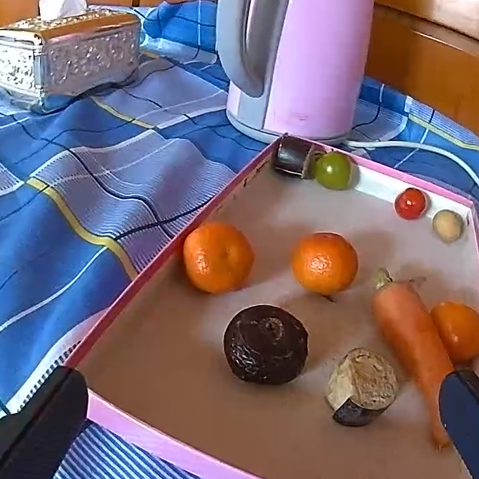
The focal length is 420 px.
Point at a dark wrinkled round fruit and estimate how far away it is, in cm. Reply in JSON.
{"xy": [266, 342], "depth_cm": 19.2}
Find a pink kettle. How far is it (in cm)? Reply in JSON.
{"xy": [301, 28], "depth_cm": 35.3}
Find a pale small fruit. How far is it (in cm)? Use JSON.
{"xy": [447, 225], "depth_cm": 32.8}
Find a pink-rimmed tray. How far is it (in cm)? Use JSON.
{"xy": [198, 454], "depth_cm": 13.4}
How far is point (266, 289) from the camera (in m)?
0.252
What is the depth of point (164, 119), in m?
0.435
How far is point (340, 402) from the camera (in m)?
0.183
